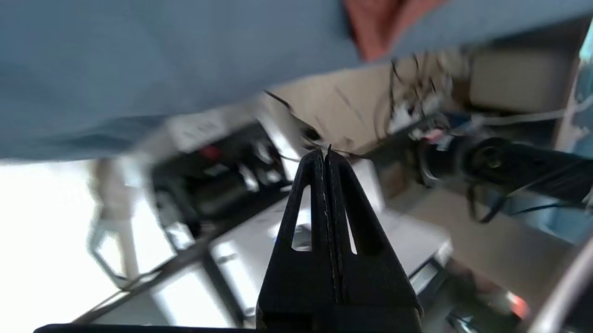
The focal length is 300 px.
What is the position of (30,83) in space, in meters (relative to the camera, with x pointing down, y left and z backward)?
(-0.065, 0.198, -0.223)

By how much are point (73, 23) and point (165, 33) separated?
0.07m

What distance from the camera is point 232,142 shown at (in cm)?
71.2

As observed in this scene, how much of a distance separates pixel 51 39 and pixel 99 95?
0.171ft

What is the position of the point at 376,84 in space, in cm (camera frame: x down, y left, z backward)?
(-38.3, -36.0, -134.9)

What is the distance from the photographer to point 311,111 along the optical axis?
3.897 feet

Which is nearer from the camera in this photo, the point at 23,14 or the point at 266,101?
the point at 23,14

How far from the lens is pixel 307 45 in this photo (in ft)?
1.19

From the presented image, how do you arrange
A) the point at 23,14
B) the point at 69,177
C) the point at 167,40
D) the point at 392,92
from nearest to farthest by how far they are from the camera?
the point at 23,14
the point at 167,40
the point at 69,177
the point at 392,92

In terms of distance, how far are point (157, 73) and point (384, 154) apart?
1.327 ft

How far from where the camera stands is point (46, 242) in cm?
60.9

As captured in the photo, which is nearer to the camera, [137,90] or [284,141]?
[137,90]

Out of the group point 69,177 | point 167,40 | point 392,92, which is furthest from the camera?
point 392,92

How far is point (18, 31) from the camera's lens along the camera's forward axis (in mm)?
206

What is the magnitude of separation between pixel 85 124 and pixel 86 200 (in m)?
0.42

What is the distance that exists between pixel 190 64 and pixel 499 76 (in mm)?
1242

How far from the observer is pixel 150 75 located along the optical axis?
286mm

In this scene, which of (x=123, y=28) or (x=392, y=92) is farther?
(x=392, y=92)

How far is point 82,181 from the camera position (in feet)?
1.92

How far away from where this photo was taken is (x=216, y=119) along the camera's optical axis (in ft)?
2.24

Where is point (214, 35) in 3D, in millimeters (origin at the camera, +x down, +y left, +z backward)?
(-139, 84, -310)

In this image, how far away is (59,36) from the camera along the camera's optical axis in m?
0.22

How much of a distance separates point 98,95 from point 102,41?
4.6cm
